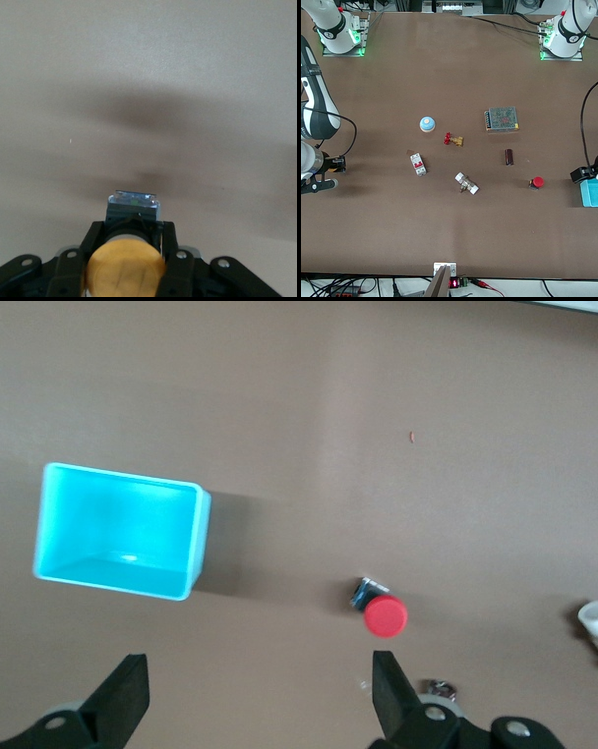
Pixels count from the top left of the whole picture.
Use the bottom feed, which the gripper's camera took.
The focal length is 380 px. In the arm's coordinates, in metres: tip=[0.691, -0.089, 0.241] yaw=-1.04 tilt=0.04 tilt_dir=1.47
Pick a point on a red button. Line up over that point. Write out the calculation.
Red button: at (384, 614)
Going straight down, the gripper lands at: (284, 559)
Error right in the picture ≈ 0.092 m
Error up in the picture ≈ -0.037 m
Picture right, in the arm's axes = (cos(yaw), sin(yaw)) = (cos(-1.04), sin(-1.04)) = (0.506, -0.862)
Picture up, in the arm's axes = (-sin(yaw), cos(yaw)) = (0.862, 0.506)
Move = error right × picture right + error up × picture up = 0.092 × (0.506, -0.862) + (-0.037) × (0.862, 0.506) = (0.015, -0.098) m
Target = tip + move = (0.691, -0.089) + (0.015, -0.098) = (0.706, -0.187) m
Length of the move = √(0.015² + (-0.098)²) = 0.099 m
Lined up before moving (within 0.02 m)? 0.099 ≥ 0.02, so no
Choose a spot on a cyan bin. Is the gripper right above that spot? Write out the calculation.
Cyan bin: at (197, 542)
Going straight down, the gripper lands at: (284, 559)
Error right in the picture ≈ -0.079 m
Error up in the picture ≈ 0.027 m
Picture right, in the arm's axes = (cos(yaw), sin(yaw)) = (cos(-1.04), sin(-1.04)) = (0.506, -0.862)
Picture up, in the arm's axes = (-sin(yaw), cos(yaw)) = (0.862, 0.506)
Move = error right × picture right + error up × picture up = -0.079 × (0.506, -0.862) + 0.027 × (0.862, 0.506) = (-0.017, 0.082) m
Target = tip + move = (0.691, -0.089) + (-0.017, 0.082) = (0.674, -0.007) m
Length of the move = √((-0.017)² + 0.082²) = 0.084 m
Lined up (within 0.02 m)? 0.084 ≥ 0.02, so no
